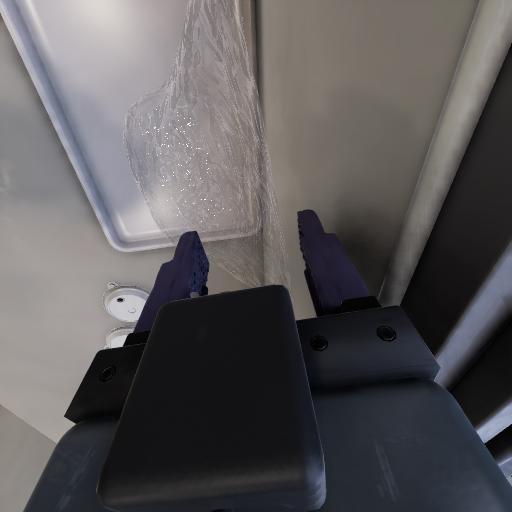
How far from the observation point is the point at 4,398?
587mm

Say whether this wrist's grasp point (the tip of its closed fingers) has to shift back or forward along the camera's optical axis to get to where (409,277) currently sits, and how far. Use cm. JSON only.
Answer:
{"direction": "back", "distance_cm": 5.7}

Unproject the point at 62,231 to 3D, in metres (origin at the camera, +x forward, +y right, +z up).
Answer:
(0.384, -0.302, 0.038)

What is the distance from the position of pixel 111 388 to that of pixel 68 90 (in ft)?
1.199

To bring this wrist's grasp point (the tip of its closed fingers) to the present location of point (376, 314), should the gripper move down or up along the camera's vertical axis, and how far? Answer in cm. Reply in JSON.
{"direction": "down", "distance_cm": 2.7}

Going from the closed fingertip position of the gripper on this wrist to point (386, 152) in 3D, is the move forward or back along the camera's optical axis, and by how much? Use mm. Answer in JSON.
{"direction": "back", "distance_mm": 57}

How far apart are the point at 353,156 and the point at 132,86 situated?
0.303 metres

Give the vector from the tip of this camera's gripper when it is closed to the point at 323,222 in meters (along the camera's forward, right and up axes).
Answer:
(0.015, 0.051, 0.013)

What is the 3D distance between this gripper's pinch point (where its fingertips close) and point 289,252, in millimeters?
128

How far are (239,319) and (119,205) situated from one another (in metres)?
0.392

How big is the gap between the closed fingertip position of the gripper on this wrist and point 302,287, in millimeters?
111

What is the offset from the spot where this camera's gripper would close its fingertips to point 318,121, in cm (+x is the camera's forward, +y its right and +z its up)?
(0.0, 4.4, 7.6)

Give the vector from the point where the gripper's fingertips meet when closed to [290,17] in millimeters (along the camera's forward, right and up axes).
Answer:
(22, 29, 164)

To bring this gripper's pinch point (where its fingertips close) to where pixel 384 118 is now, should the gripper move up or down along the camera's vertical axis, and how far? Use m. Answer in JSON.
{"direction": "up", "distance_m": 0.045}

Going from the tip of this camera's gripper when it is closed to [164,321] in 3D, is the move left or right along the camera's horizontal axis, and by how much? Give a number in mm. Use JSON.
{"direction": "left", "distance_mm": 16}

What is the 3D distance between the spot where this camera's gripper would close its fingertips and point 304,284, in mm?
103

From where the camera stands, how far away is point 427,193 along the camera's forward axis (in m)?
0.082

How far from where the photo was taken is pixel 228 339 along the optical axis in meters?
0.047

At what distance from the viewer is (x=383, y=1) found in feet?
0.298

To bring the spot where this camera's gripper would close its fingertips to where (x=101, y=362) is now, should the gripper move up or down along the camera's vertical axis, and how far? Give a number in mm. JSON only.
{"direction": "down", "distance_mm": 43}
